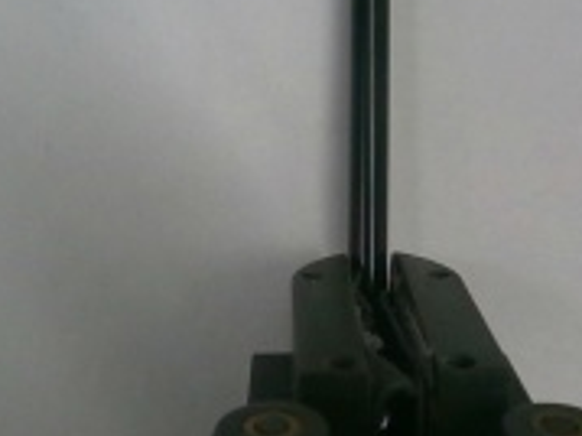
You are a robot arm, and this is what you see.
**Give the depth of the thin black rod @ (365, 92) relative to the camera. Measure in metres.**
About 0.115 metres.

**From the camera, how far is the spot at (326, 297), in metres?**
0.088 metres.

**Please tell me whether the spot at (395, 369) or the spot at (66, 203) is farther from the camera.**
It would be the spot at (66, 203).

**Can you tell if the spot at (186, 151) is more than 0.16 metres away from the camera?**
No.

